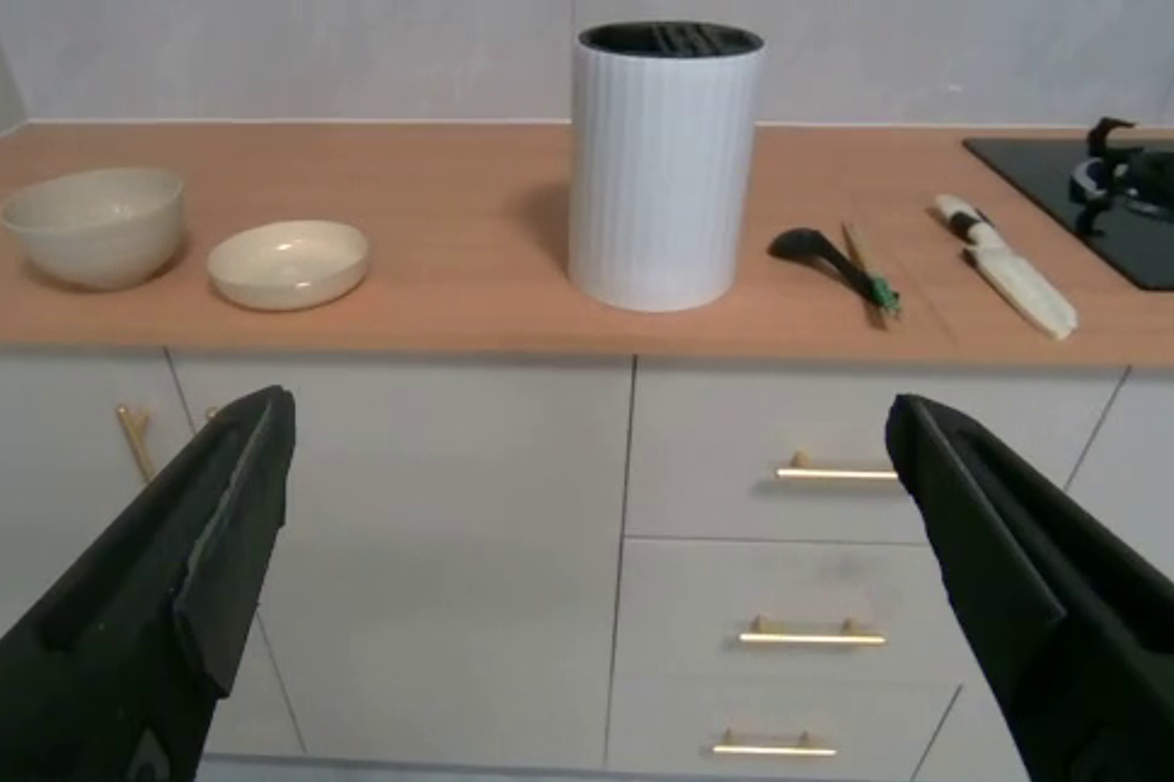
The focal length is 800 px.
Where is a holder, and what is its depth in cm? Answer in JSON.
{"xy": [664, 161], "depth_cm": 54.7}
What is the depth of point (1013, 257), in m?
0.674
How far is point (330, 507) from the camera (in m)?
0.743
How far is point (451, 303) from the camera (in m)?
0.628
